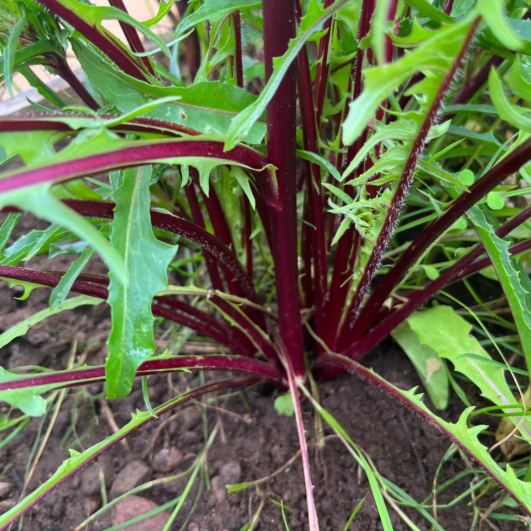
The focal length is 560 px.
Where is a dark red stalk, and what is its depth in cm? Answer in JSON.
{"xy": [399, 196], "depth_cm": 22.4}
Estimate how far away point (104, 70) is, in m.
0.215
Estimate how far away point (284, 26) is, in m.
0.207
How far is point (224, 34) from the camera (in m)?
0.271
